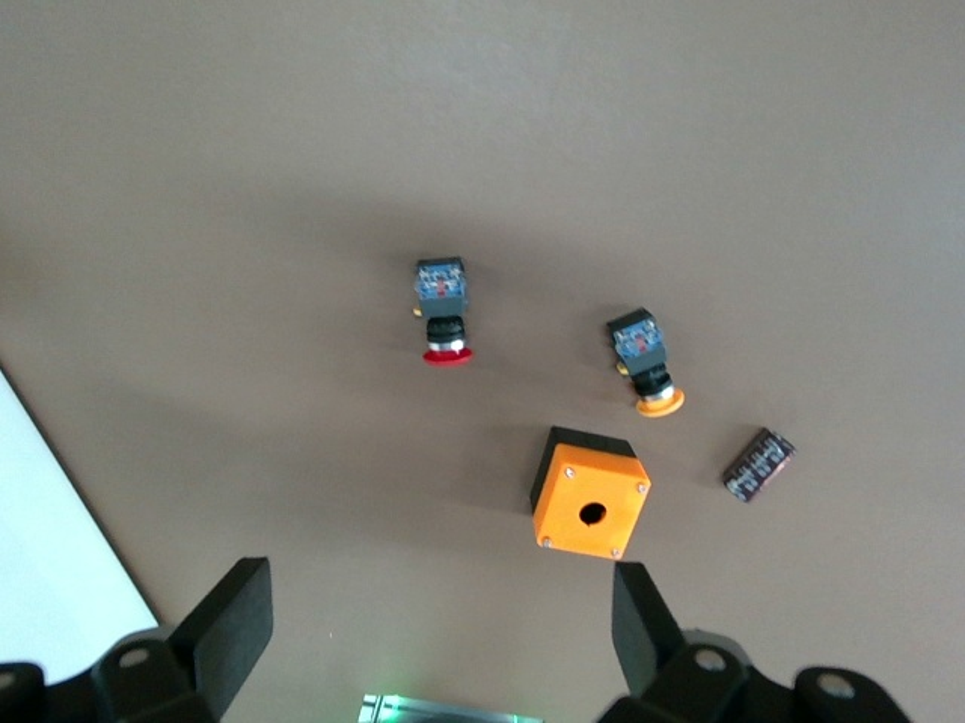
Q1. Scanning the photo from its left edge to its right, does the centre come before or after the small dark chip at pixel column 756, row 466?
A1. before

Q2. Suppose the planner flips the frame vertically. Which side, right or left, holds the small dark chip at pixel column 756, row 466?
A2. right

